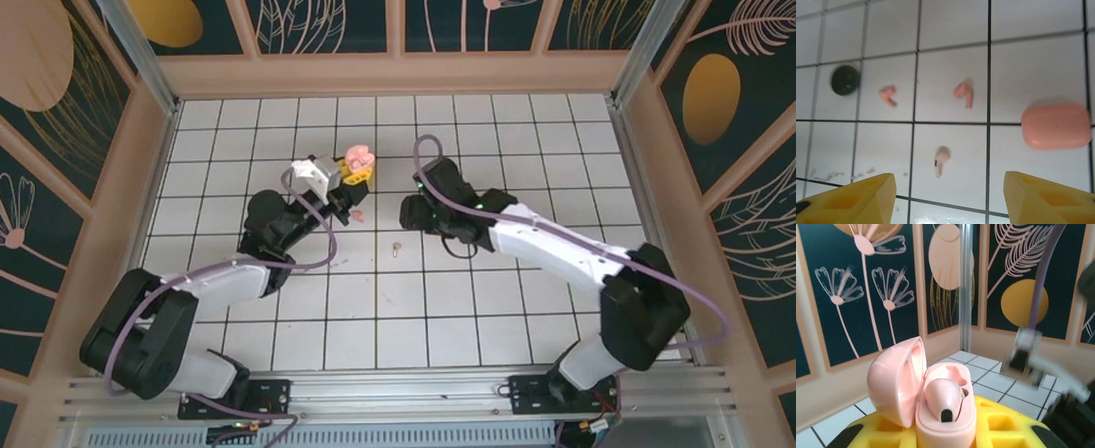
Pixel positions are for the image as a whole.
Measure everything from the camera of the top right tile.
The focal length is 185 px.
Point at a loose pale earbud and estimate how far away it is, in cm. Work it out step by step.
Position in the image: (942, 160)
Opposite edges: (935, 171), (946, 147)
Span in pixels = sqrt((946 - 935)**2 + (171 - 147)**2) = 26 px
True span ~ 3.3 cm
Distance = focal length * true span / span in pixels = 185 * 3.3 / 26 = 23.5 cm
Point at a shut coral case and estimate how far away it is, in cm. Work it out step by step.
Position in the image: (1056, 126)
Opposite edges: (1055, 104), (1057, 149)
Span in pixels = sqrt((1057 - 1055)**2 + (149 - 104)**2) = 45 px
True span ~ 4.4 cm
Distance = focal length * true span / span in pixels = 185 * 4.4 / 45 = 18.1 cm
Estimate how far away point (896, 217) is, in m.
0.244
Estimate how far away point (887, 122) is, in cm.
26.5
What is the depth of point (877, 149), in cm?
26.5
